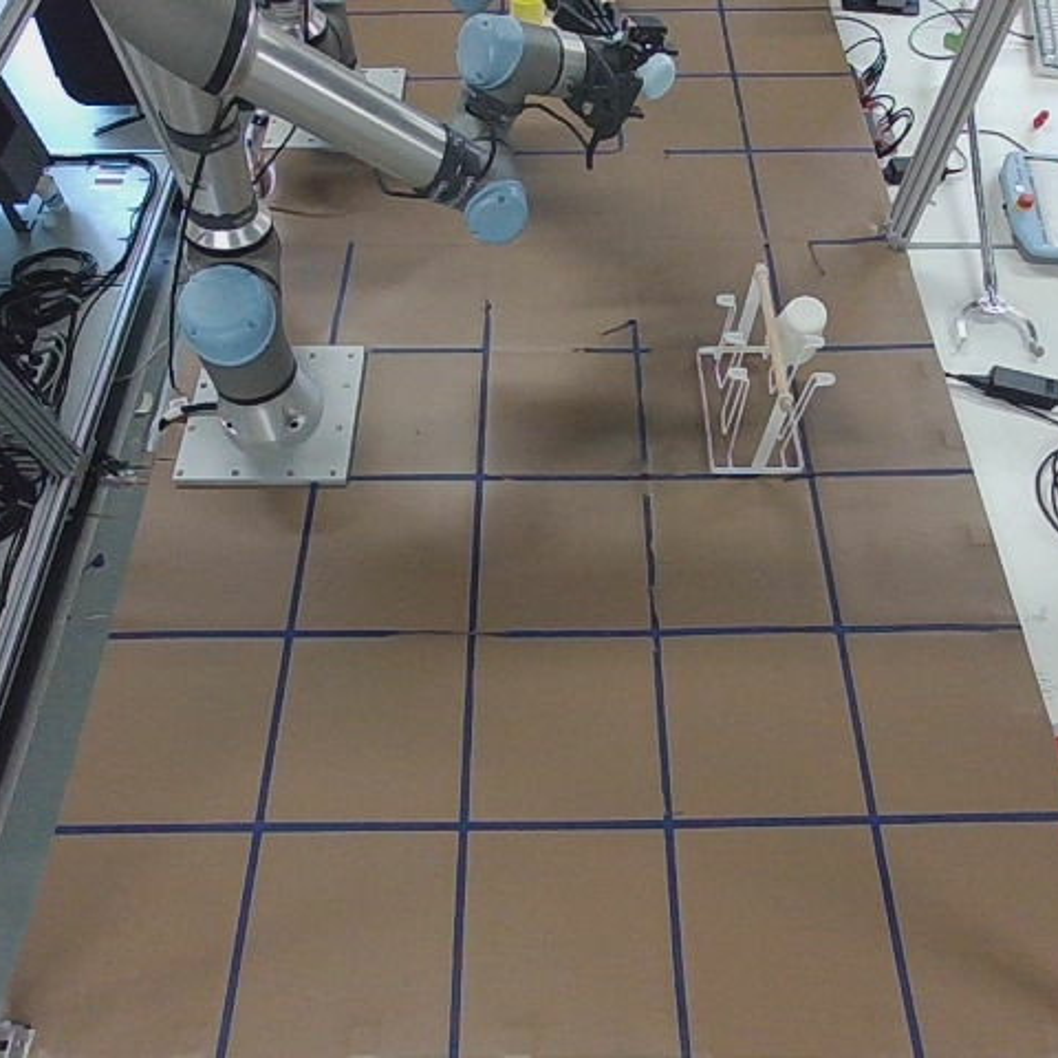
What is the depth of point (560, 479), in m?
1.180
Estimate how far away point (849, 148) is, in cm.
153.2
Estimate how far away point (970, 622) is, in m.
1.060
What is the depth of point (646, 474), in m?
1.181
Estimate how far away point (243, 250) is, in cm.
107.5
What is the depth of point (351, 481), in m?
1.178
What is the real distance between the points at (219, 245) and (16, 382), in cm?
101.2
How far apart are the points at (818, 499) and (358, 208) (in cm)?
94.8
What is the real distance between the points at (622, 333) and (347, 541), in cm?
54.6
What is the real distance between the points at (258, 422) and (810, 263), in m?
0.937
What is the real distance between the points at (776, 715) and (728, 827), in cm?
15.0
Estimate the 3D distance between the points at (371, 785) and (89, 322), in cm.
182.5
